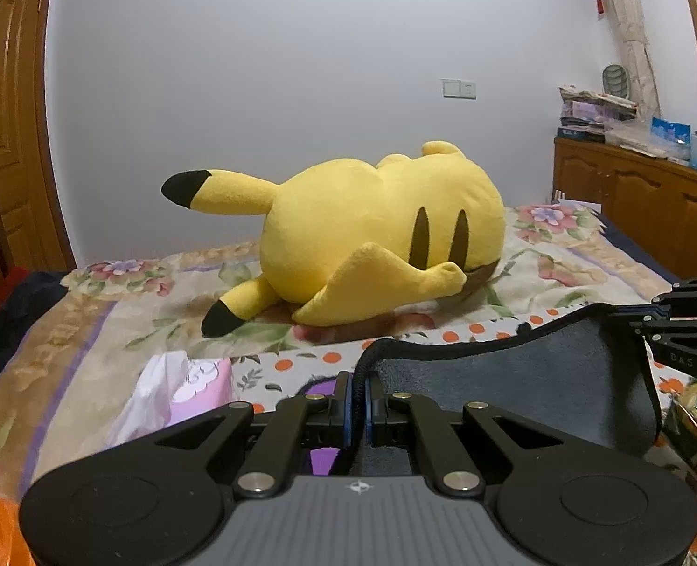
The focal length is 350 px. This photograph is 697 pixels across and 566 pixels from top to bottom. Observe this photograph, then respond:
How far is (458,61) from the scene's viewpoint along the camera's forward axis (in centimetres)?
132.4

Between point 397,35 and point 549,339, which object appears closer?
point 549,339

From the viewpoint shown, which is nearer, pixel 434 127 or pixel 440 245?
pixel 440 245

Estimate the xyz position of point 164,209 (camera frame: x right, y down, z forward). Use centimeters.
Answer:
(-83.6, -34.2, 139.8)

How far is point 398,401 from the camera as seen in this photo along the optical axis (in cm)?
10.4

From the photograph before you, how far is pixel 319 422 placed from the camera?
0.095 meters

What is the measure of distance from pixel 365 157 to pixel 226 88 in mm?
690

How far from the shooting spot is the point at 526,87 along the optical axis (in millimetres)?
1402

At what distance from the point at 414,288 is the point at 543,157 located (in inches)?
64.94

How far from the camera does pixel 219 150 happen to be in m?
1.345

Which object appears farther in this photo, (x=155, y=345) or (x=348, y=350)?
(x=155, y=345)

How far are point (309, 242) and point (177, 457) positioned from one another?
1.275ft

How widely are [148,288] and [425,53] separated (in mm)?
1452

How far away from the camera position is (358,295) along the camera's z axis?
1.360 feet

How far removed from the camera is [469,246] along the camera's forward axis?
48.2cm

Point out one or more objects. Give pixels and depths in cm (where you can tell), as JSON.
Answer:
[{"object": "grey towel", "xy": [512, 387], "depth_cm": 20.4}, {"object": "wooden cabinet", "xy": [647, 196], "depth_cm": 100.5}, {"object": "pink tissue pack", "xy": [185, 387], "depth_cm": 27.0}, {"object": "floral bedspread", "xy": [101, 340], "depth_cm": 45.1}, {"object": "big yellow plush toy", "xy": [372, 242]}]

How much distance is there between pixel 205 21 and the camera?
1076mm

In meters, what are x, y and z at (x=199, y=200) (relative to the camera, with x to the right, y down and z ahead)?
(-0.203, -0.113, 0.435)
